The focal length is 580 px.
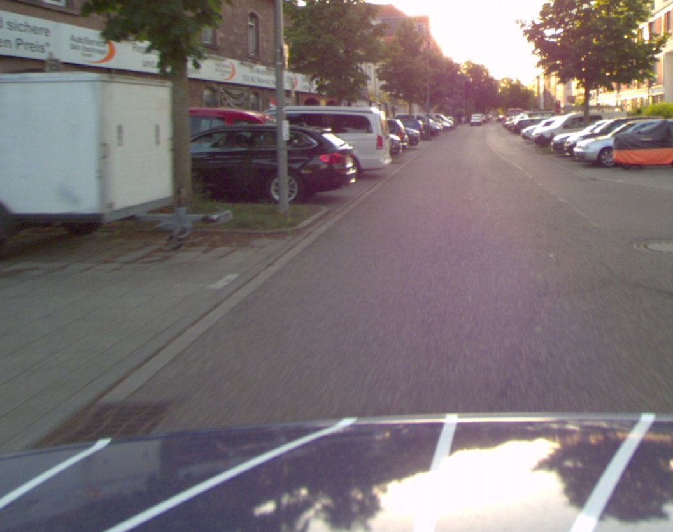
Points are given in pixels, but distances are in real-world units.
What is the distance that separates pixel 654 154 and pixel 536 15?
10099 mm

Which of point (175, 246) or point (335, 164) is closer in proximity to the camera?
point (175, 246)

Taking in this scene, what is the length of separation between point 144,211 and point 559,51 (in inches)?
765

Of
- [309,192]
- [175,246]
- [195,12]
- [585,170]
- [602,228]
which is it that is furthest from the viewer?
[585,170]

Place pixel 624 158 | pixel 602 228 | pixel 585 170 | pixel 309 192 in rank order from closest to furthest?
pixel 602 228 < pixel 309 192 < pixel 624 158 < pixel 585 170

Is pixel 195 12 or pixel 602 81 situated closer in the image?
pixel 195 12

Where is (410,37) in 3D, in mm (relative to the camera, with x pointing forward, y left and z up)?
(43206, -5762, 17785)

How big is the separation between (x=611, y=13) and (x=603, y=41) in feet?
7.91

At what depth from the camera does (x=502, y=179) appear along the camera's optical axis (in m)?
15.0

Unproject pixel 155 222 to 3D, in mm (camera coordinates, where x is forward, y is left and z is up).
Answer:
(8307, 2271, 634)

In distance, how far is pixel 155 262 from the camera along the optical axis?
763 centimetres

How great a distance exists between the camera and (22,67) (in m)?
14.9

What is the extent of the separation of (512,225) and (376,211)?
10.2ft

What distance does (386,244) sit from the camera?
315 inches

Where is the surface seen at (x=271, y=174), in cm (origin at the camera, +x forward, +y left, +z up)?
(1075, 108, 166)

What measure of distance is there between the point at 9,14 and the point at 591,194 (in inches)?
552

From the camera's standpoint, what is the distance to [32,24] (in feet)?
48.6

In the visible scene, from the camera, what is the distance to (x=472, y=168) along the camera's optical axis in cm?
1891

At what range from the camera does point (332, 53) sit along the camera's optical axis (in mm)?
18725

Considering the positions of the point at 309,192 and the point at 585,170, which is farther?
the point at 585,170

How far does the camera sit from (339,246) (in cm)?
811

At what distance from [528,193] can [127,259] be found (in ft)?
26.2

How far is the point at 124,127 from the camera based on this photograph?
23.2 feet
